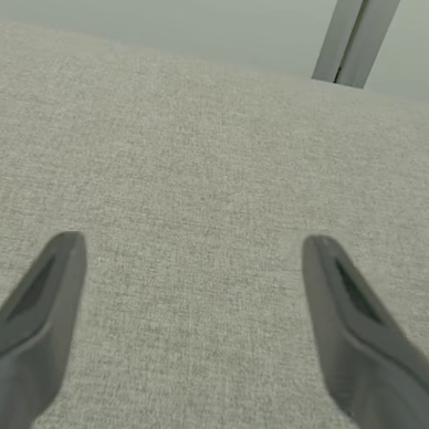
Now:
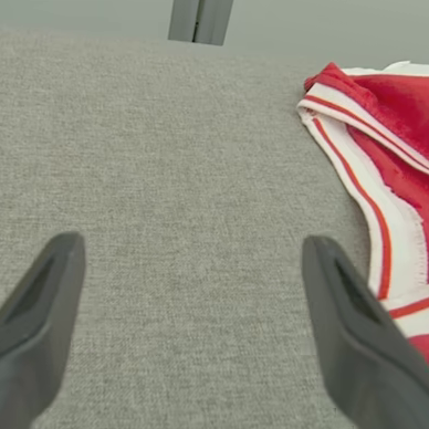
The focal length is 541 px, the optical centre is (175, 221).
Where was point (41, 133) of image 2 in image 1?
[241, 148]
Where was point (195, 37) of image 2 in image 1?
[336, 78]
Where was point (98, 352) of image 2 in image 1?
[300, 317]
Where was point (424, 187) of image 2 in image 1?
out of view
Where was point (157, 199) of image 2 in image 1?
[338, 212]
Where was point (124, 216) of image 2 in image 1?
[312, 221]
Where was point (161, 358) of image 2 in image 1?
hidden
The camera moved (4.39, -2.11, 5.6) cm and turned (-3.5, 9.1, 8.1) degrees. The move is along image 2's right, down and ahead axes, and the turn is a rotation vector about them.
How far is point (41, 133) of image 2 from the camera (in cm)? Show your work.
Same point in image 1: (241, 148)
Lens distortion: small
With the camera's turn undone = (241, 148) rotated by (3.5, -9.1, -8.1) degrees = (142, 112)
Disparity in x = 142 - 41 = 101 px
Pixels from centre = 142 - 175 = -33 px
Depth = (focal length * move right - pixels from centre * move ahead) / disparity = (541 * 4.39 - (-33) * 5.6) / 101 = (2374.99 - (-184.8)) / 101 = 2559.79 / 101 = 25.3 cm
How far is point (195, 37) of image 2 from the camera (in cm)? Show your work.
Same point in image 1: (336, 78)
Lens distortion: small
With the camera's turn undone = (336, 78) rotated by (3.5, -9.1, -8.1) degrees = (225, 32)
Disparity in x = 225 - 195 = 30 px
Pixels from centre = 225 - 175 = 50 px
Depth = (focal length * move right - pixels from centre * move ahead) / disparity = (541 * 4.39 - 50 * 5.6) / 30 = (2374.99 - 280) / 30 = 2094.99 / 30 = 69.8 cm
